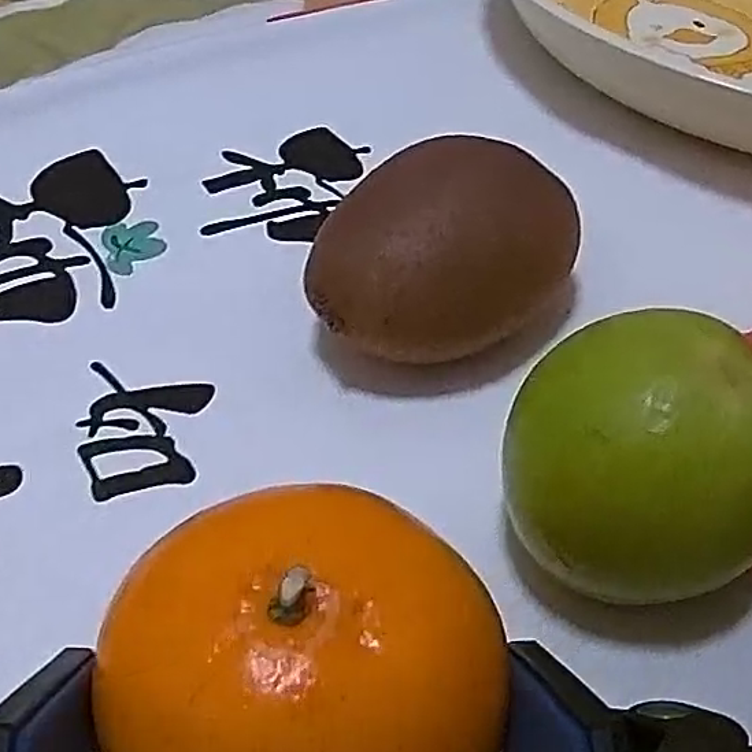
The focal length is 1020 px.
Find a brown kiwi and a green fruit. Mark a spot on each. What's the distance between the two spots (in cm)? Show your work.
Brown kiwi: at (441, 267), depth ~ 20.2 cm
Green fruit: at (649, 455), depth ~ 15.3 cm
Gap in the image plane ~ 4.5 cm
Depth gap = 20.2 - 15.3 = 4.9 cm
Straight-line distance = sqrt(gap in the image plane**2 + depth gap**2) = sqrt(4.5**2 + 4.9**2) = 6.7 cm
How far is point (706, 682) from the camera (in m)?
0.17
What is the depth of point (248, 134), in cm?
28.5
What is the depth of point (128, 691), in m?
0.13
